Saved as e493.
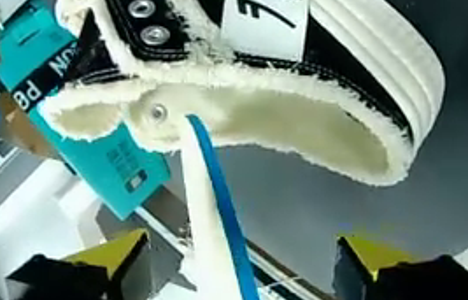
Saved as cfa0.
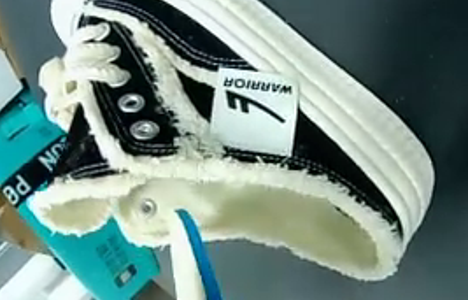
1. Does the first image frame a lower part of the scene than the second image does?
yes
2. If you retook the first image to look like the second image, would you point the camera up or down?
up
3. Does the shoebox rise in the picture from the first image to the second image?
no
